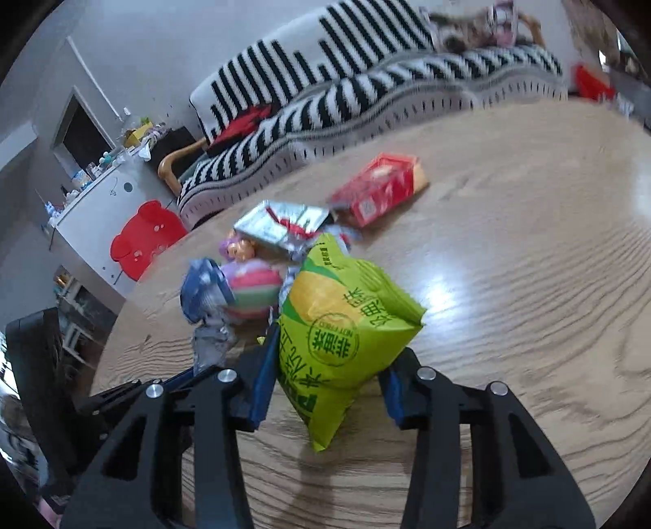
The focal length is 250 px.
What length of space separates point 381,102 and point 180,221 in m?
0.903

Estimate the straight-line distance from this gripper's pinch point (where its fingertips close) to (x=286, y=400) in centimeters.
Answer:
6.5

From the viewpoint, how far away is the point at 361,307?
85 millimetres

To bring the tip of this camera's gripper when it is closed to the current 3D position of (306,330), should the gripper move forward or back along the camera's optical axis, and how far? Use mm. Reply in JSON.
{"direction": "back", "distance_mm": 38}

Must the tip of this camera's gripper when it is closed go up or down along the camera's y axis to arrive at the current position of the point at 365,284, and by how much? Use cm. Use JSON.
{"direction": "up", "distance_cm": 3.0}

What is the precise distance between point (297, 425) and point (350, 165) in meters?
0.322

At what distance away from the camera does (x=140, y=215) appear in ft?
2.753

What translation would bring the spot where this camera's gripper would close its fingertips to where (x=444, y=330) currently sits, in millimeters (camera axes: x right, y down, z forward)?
(69, 1, 5)

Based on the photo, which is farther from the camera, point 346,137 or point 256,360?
point 346,137

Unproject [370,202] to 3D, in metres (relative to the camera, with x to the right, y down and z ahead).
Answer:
(0.039, -0.058, 0.213)

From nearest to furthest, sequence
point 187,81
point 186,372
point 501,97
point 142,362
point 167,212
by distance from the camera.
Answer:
point 186,372 → point 142,362 → point 501,97 → point 167,212 → point 187,81

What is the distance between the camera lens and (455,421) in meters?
0.054

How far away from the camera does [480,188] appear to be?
0.190 meters

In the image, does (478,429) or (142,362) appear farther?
(142,362)

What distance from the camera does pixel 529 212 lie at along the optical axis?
148mm

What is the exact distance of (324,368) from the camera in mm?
87

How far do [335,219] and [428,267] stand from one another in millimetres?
114

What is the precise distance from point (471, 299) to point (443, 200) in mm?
105

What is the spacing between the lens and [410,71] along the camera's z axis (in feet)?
1.851

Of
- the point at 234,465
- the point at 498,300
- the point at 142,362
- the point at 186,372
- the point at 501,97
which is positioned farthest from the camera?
the point at 501,97

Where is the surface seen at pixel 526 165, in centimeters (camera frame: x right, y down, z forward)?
(20.2, -10.3, 17.6)

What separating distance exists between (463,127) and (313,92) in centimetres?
97.6

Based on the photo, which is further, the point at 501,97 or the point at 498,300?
the point at 501,97

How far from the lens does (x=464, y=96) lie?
1.714 feet

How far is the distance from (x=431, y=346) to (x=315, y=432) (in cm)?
8.1

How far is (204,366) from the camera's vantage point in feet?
0.554

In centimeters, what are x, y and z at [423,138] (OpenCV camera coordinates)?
(13.4, -17.7, 29.4)
